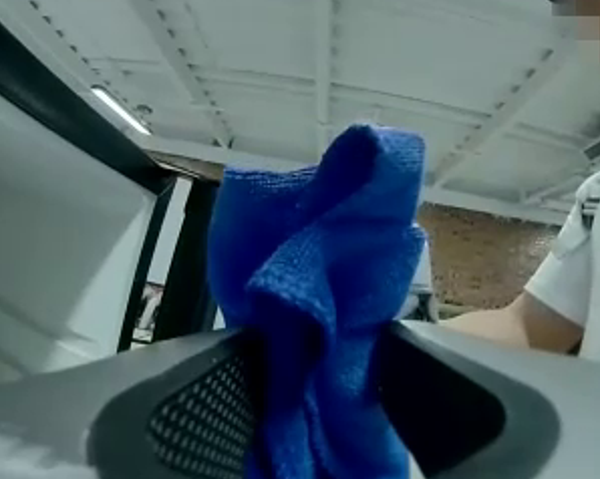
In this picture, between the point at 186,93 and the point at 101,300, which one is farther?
the point at 186,93

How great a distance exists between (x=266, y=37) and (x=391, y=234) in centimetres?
262.5

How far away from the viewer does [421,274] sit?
21.4 cm

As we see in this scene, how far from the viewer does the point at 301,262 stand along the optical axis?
0.325 ft

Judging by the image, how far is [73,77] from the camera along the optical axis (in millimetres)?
2935

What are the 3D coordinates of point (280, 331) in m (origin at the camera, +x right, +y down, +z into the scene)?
(-0.007, 0.031, 0.104)

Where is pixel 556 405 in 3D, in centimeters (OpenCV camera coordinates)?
(5.3, 3.9, 5.1)

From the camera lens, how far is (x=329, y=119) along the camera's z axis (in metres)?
3.137

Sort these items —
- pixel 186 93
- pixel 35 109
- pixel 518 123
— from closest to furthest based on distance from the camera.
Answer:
pixel 35 109 < pixel 518 123 < pixel 186 93

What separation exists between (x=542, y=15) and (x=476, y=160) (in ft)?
7.008

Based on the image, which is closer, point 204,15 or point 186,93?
point 204,15

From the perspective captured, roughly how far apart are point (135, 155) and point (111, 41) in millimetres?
3525

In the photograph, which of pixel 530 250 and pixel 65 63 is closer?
pixel 65 63

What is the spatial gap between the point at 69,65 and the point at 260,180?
4.282 metres

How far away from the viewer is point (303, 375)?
4.21 inches

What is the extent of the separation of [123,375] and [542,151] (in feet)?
12.638

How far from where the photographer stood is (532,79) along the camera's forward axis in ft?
5.788

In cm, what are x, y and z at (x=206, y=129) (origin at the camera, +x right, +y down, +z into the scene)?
(-141.3, -158.5, 420.5)

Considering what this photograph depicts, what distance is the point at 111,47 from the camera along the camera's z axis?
255.0 centimetres

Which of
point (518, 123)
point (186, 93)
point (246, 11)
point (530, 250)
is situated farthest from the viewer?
point (530, 250)

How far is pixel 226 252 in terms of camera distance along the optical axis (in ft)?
0.368

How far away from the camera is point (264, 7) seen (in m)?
1.794

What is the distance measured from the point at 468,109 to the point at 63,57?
175.35 inches
